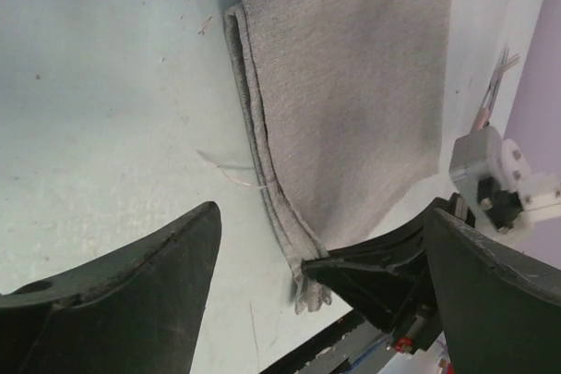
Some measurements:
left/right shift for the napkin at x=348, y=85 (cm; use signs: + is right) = 2
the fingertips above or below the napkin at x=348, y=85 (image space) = below
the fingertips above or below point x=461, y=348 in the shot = above
